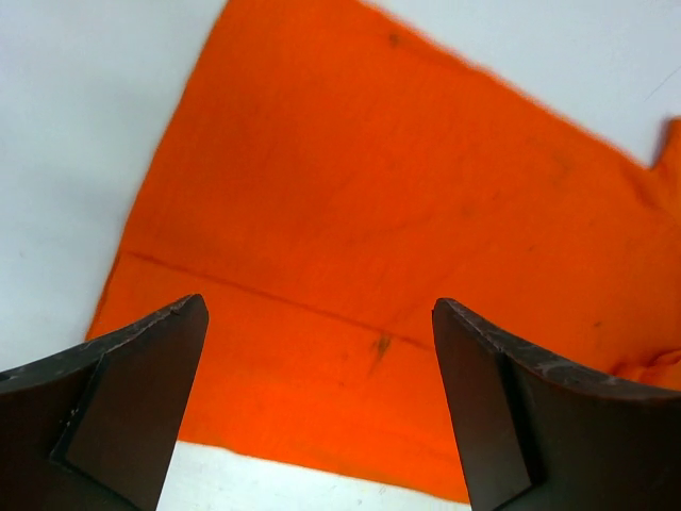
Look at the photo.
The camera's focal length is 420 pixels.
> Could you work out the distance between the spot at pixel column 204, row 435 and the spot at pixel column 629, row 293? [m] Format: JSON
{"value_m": 0.372}
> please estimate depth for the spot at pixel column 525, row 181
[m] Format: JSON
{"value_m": 0.332}
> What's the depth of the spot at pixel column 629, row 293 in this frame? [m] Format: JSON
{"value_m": 0.368}
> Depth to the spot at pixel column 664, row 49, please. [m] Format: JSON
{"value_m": 0.362}
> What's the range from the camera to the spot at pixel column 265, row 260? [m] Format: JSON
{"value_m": 0.282}
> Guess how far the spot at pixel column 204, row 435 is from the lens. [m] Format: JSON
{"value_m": 0.278}
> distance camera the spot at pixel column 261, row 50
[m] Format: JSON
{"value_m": 0.272}
